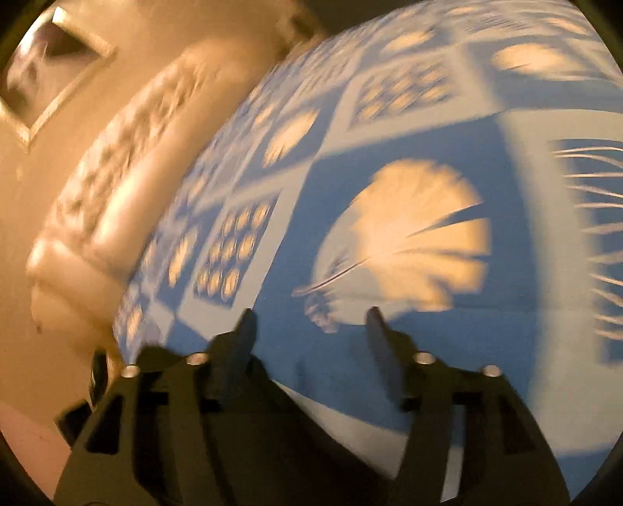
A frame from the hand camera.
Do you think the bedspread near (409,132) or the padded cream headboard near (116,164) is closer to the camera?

The bedspread.

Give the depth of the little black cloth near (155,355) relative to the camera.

27.5 cm.

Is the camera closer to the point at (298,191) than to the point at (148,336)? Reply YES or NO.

YES.

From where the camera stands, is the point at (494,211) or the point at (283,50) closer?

The point at (494,211).

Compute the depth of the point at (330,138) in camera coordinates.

28.6 cm.

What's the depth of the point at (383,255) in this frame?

15.7 cm.

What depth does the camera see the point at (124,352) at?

52.4 cm.

